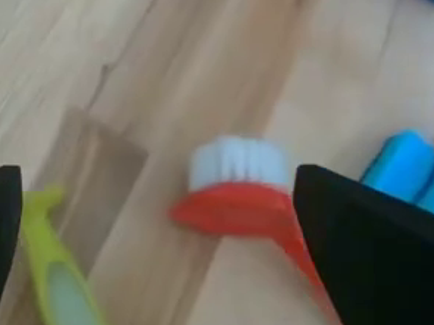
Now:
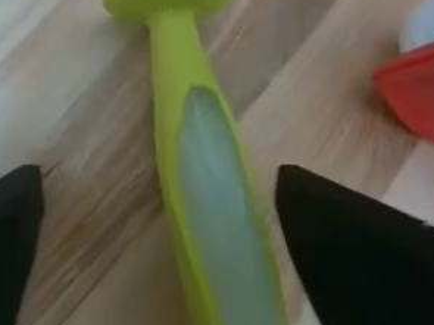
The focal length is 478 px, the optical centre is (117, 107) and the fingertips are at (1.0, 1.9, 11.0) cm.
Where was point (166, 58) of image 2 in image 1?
[37, 245]
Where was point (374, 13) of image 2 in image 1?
[175, 156]
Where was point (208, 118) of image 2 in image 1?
[64, 279]
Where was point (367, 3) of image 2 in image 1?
[167, 152]
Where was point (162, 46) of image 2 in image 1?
[29, 239]
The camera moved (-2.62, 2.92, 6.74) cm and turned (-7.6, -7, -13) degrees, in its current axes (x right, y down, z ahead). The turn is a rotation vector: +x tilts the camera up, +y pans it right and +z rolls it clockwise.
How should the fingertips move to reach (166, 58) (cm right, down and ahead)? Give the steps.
In image 1: (37, 245)
Lens distortion: small
Corrected for the turn = (37, 245) rotated by (7.6, 7, 13) degrees = (76, 163)
Parallax in y = 163 - 58 = 105 px
Pixels from centre = 163 - 107 = 56 px
Depth = (focal length · move down - pixels from centre · move ahead) / parallax = (478 · 2.92 - 56 · 6.74) / 105 = (1395.76 - 377.44) / 105 = 1018.32 / 105 = 9.7 cm
Right of the camera = (x - centre x) · depth / focal length = (166 - 117) · 9.7 / 478 = 1.0 cm
Down from the camera = (y - centre y) · depth / focal length = (58 - 107) · 9.7 / 478 = -1.0 cm
Offset = (right, down, depth) - fingertips = (1.0, -1.0, 9.7) - (1.0, 1.9, 11.0) = (0.0, -2.9, -1.3) cm
Between the fingers? no
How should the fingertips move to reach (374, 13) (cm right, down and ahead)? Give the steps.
In image 1: (175, 156)
Lens distortion: small
Corrected for the turn = (175, 156) rotated by (7.6, 7, 13) degrees = (229, 112)
Parallax in x = 229 - 374 = -145 px
Pixels from centre = 229 - 117 = 112 px
Depth = (focal length · move right - pixels from centre · move ahead) / parallax = (478 · (-2.62) - 112 · 6.74) / (-145) = (-1252.36 - 754.88) / (-145) = -2007.24 / (-145) = 13.8 cm
Right of the camera = (x - centre x) · depth / focal length = (374 - 117) · 13.8 / 478 = 7.4 cm
Down from the camera = (y - centre y) · depth / focal length = (13 - 107) · 13.8 / 478 = -2.7 cm
Offset = (right, down, depth) - fingertips = (7.4, -2.7, 13.8) - (1.0, 1.9, 11.0) = (6.4, -4.6, 2.8) cm
Between the fingers? no
